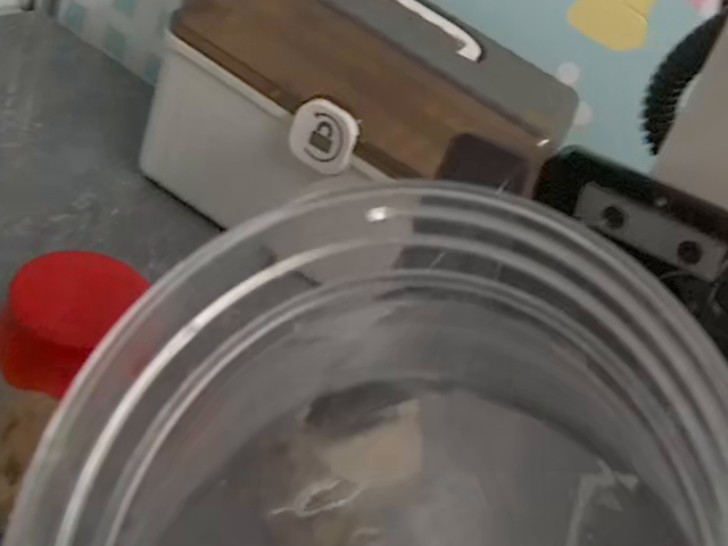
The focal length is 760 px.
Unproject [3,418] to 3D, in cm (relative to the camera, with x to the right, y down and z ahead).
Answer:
(-17.1, 6.3, 38.8)

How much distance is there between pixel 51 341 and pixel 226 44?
32.3 centimetres

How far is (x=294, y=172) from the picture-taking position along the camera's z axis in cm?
61.3

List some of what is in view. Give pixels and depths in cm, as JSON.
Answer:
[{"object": "full red-lidded jar", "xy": [50, 352], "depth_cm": 34.5}]

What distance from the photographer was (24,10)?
82.5cm

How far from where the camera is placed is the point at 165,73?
0.629 m

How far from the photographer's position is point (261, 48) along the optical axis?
591 millimetres

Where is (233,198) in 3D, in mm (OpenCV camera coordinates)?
(-108, -62, 653)

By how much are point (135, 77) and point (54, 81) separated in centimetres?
9.6

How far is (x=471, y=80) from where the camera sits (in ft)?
1.864

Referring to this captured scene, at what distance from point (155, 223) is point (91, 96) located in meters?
0.188

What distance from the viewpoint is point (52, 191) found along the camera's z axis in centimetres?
62.2

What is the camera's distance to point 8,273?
0.540m

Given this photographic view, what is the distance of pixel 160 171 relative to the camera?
0.677 metres
